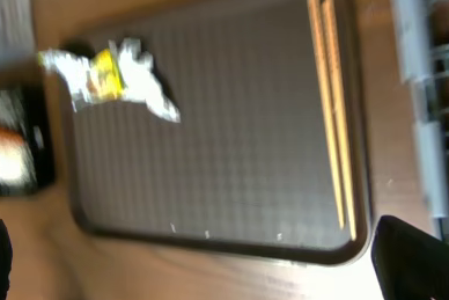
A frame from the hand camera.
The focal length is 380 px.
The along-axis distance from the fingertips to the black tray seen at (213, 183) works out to thirty centimetres.
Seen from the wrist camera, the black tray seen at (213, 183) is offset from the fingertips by three centimetres to the right.
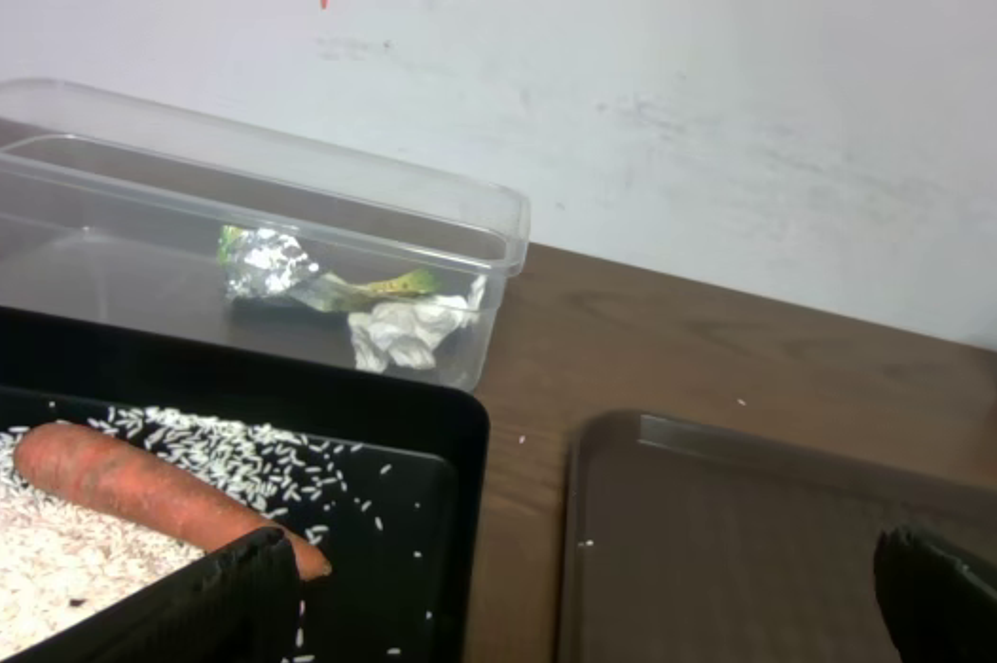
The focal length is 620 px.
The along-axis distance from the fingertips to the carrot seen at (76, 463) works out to thirteen centimetres.
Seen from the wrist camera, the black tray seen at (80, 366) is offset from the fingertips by twenty-five centimetres to the left.
